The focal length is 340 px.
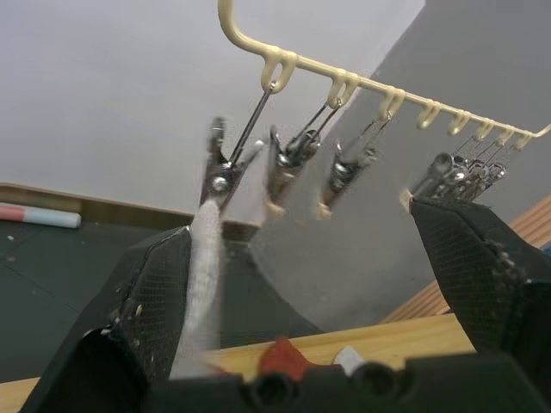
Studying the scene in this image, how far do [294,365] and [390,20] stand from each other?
0.914 metres

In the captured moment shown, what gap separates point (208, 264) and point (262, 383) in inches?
2.25

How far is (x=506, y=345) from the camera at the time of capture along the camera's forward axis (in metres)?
0.065

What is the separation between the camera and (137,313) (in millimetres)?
66

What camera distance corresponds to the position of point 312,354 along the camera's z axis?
35.9cm

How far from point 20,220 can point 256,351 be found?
3.015ft

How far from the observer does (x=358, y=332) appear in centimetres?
42.2

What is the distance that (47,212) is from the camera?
0.968 metres

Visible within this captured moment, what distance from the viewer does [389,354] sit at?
426 mm

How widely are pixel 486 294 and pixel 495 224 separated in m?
0.016

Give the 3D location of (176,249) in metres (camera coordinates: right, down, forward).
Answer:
(-0.027, 0.012, 0.092)

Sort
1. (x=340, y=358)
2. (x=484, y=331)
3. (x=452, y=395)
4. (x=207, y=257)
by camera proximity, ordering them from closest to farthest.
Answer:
(x=452, y=395), (x=484, y=331), (x=207, y=257), (x=340, y=358)

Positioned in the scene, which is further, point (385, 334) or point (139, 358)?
point (385, 334)

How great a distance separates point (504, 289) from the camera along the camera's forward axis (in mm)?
64

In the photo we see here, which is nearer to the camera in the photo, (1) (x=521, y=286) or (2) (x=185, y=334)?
(1) (x=521, y=286)

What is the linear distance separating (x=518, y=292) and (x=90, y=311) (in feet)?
0.259

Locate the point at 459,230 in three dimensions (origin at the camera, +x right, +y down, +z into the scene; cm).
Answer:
(4.2, 0.6, 7.8)

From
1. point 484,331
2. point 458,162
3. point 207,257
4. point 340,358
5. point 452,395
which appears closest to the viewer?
point 452,395

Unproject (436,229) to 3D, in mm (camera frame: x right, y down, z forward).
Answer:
(43, 7, 90)

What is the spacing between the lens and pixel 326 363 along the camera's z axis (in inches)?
14.28

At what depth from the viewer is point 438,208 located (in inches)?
3.53

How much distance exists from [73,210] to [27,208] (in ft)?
0.399
